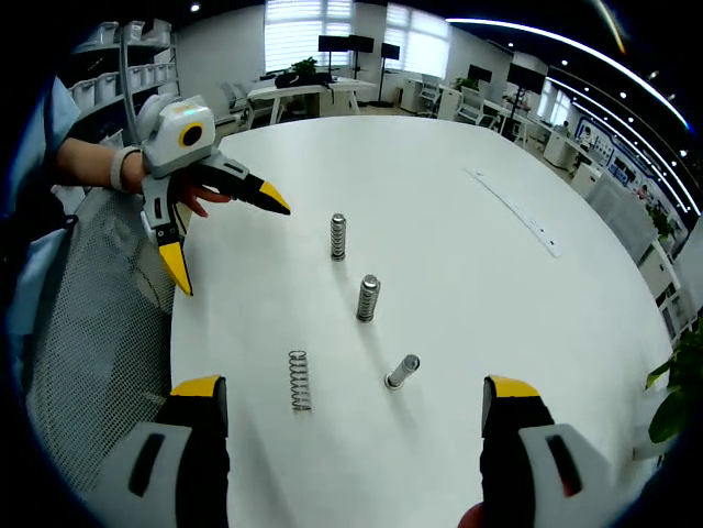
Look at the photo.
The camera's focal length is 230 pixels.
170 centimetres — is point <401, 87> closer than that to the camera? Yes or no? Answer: no
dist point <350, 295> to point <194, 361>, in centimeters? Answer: ~18.2 centimetres
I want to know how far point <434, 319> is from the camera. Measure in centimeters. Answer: It's 22.9 centimetres away.
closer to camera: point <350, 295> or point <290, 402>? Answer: point <290, 402>
